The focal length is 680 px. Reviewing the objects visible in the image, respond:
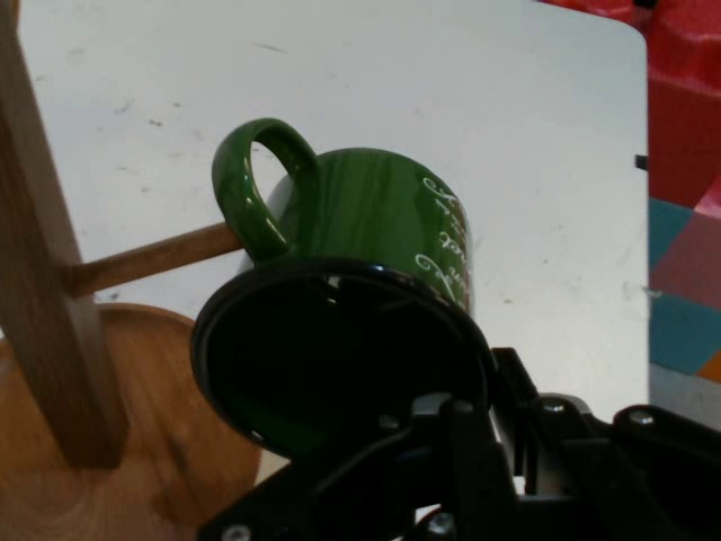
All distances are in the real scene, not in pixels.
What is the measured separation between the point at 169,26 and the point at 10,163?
0.398 metres

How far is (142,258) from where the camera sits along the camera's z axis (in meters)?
0.205

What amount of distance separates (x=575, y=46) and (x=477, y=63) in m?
0.095

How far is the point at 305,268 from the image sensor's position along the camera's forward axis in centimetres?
15.6

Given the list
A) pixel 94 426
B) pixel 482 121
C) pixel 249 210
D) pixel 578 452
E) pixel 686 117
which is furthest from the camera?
pixel 686 117

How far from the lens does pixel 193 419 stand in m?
0.328

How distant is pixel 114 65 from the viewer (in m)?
0.502

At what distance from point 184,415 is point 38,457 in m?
0.065

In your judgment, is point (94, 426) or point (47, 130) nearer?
point (94, 426)

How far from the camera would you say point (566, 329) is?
398 millimetres

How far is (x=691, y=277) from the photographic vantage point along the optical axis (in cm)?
89.8

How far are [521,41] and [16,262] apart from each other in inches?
19.00

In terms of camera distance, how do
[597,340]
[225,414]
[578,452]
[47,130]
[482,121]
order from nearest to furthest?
[578,452] < [225,414] < [597,340] < [47,130] < [482,121]

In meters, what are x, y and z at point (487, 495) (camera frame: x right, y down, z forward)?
(0.019, 0.034, 0.104)

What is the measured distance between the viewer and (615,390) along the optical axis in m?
0.377

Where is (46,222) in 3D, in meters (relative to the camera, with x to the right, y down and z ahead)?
(-0.091, -0.014, 0.200)

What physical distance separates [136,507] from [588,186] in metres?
0.349

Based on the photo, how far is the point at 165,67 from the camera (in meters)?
0.507

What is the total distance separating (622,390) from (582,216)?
0.128 meters

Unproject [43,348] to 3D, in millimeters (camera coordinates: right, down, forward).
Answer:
(-109, 27, 237)

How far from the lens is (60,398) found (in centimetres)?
26.4

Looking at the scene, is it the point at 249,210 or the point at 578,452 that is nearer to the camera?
the point at 578,452

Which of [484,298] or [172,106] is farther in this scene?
[172,106]
